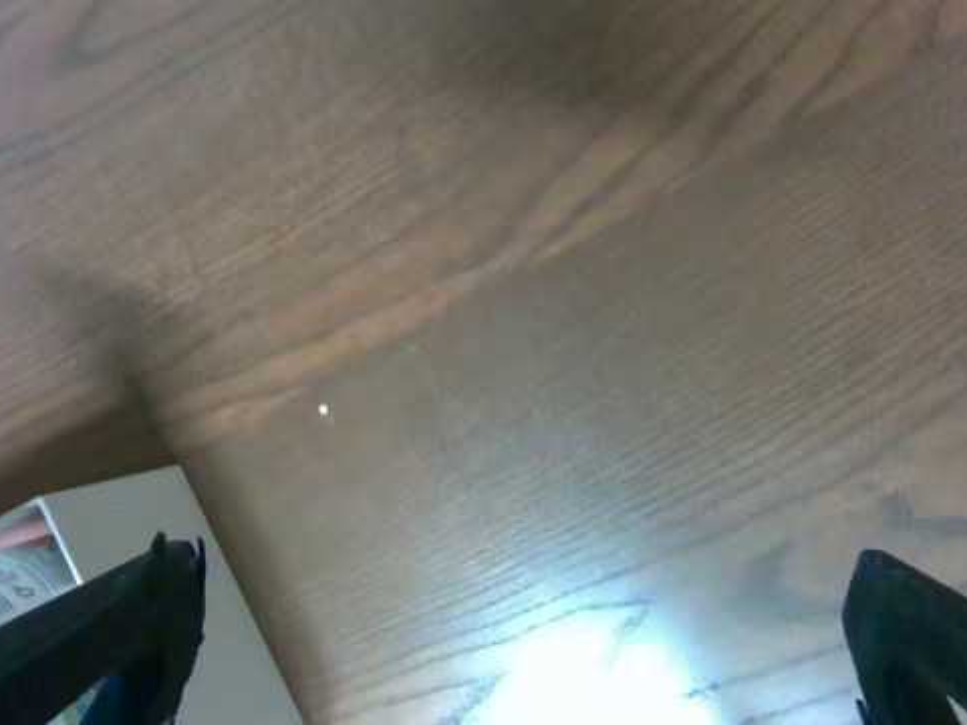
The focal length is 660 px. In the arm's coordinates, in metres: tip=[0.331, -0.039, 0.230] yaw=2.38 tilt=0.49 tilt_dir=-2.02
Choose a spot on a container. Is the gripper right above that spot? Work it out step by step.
Container: pixel (230, 593)
Going straight down, the gripper lands at: (600, 447)
Error right in the image ≈ -0.196 m
Error up in the image ≈ -0.082 m
Image right, in the arm's axes = (cos(yaw), sin(yaw)) = (cos(2.38), sin(2.38)) = (-0.724, 0.690)
Image up, in the arm's axes = (-sin(yaw), cos(yaw)) = (-0.690, -0.724)
Move = error right × image right + error up × image up = -0.196 × (-0.724, 0.690) + (-0.082) × (-0.690, -0.724) = (0.198, -0.076) m
Goal = tip + move = (0.331, -0.039) + (0.198, -0.076) = (0.529, -0.115) m
Length of the move = √(0.198² + (-0.076)²) = 0.212 m
Lined up (within 0.02 m)? 0.212 ≥ 0.02, so no
